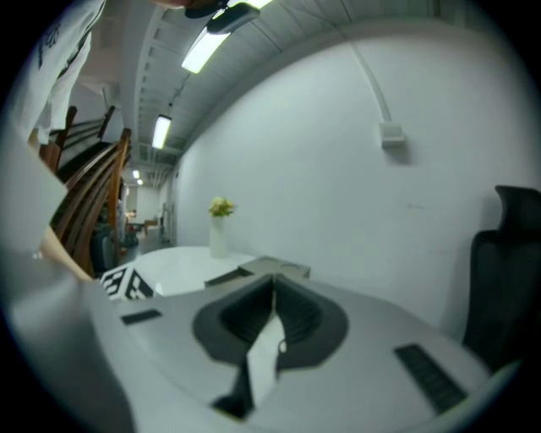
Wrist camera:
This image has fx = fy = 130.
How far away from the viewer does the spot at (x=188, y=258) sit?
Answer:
0.576 metres
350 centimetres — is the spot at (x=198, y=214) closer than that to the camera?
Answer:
Yes
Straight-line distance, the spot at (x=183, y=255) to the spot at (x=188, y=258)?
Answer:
0.057 metres
